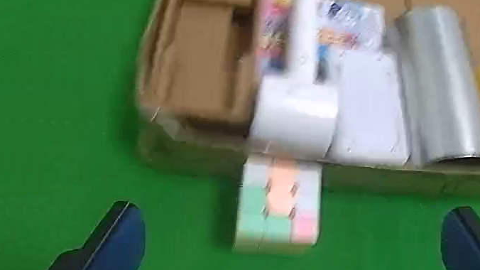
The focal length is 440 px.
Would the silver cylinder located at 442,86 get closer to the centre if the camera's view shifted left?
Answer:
no
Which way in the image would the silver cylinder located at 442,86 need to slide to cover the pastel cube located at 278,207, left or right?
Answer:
left
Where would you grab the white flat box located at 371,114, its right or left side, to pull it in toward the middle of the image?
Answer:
left
